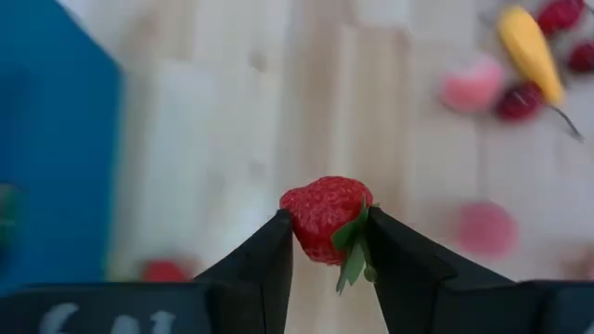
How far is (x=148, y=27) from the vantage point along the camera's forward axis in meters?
0.220

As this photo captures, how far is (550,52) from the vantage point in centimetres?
18.4

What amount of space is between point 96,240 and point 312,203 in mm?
160

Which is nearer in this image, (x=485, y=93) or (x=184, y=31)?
(x=485, y=93)

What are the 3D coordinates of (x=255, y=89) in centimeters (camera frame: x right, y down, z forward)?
(-3.0, -5.4, 20.3)

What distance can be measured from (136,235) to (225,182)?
6.8 centimetres

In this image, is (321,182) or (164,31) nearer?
(321,182)

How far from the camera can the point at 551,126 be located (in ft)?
0.586

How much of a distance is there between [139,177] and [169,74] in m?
0.075

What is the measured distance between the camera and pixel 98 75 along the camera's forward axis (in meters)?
0.191

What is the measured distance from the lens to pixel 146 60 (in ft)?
0.709

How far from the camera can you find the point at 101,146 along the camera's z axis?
192 mm

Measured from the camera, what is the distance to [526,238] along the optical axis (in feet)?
0.560

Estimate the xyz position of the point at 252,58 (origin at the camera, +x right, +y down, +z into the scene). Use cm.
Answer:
(-3.2, -7.7, 20.7)

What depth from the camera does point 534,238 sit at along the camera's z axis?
0.170 meters

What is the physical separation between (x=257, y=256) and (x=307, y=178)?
0.122 metres

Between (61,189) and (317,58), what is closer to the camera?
(61,189)

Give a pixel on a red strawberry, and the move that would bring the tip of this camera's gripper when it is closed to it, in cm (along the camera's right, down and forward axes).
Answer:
(319, 209), offset (-0.4, -0.6, -1.1)
